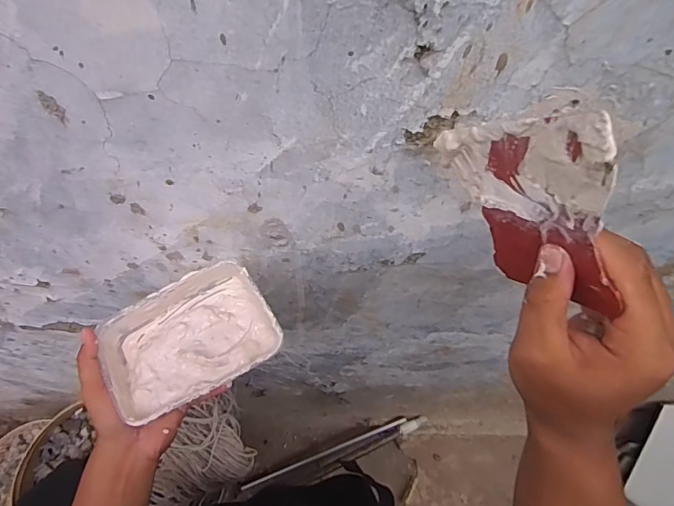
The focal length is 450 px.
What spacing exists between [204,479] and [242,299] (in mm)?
363

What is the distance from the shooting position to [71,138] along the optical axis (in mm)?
306

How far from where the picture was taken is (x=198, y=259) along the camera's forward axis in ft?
1.56

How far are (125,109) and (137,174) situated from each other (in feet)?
0.24

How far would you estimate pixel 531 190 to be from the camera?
0.25m

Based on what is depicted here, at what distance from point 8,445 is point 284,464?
79.5 centimetres

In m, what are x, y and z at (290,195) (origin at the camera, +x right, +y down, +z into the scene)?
(-0.042, -0.050, 0.385)

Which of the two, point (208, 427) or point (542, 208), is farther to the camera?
point (208, 427)

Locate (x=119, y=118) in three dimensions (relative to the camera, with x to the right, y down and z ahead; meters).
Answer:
(-0.151, -0.093, 0.292)

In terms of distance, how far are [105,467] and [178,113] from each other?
334 mm

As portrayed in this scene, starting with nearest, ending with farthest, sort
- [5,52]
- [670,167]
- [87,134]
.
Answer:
[5,52] < [87,134] < [670,167]

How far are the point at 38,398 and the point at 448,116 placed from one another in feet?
4.09

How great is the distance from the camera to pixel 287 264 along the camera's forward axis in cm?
49.5

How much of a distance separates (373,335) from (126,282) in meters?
0.38

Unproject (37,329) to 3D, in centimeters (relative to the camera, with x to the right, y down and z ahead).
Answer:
(-47.0, 12.0, 64.6)

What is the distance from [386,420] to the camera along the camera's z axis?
138.8cm

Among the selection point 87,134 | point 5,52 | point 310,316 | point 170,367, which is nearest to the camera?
point 5,52

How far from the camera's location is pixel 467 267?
0.52 meters

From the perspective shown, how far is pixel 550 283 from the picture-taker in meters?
0.25

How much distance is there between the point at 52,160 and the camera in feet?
1.06

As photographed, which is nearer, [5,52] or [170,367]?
[5,52]

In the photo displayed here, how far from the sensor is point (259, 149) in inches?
13.06

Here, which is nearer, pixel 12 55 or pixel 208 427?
pixel 12 55
